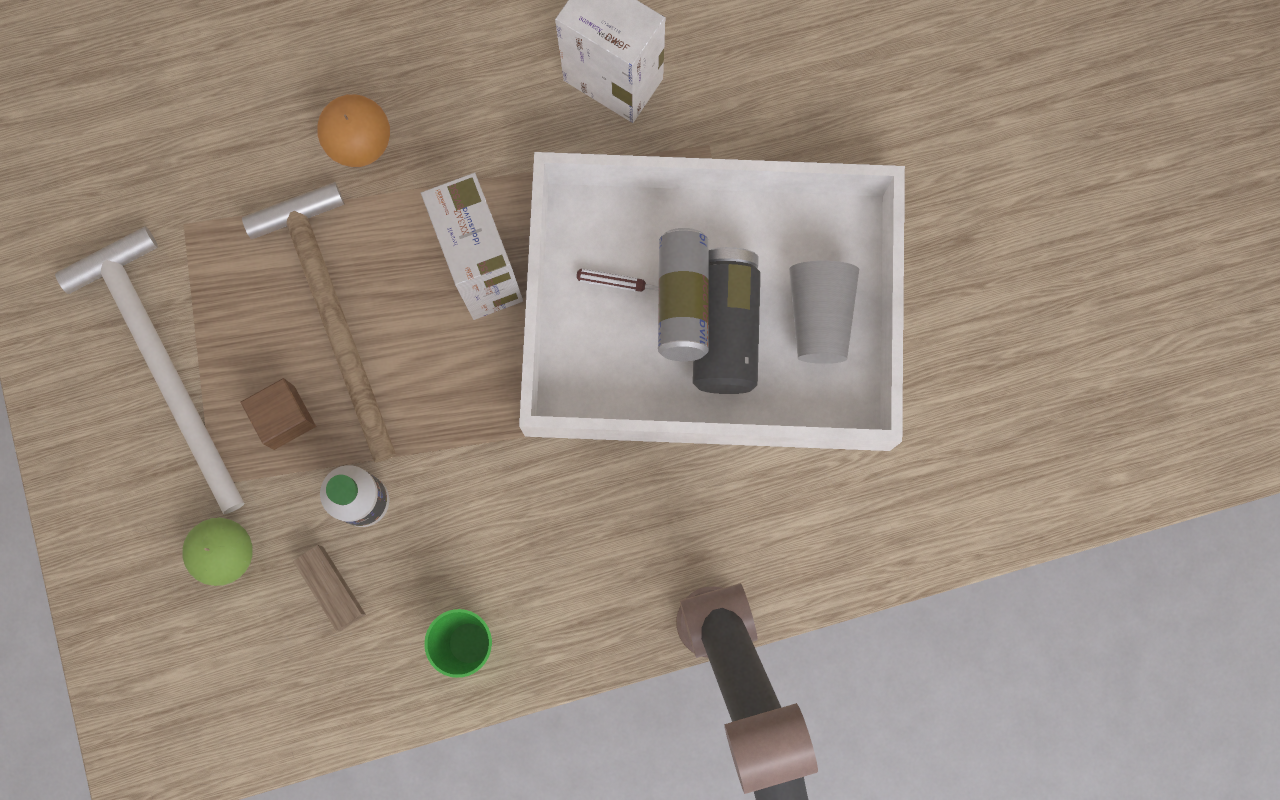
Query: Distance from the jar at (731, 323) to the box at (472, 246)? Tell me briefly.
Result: The distance from the box at (472, 246) to the jar at (731, 323) is 0.29 meters.
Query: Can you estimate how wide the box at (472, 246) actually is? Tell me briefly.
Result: The real-world width of the box at (472, 246) is close to 0.06 meters.
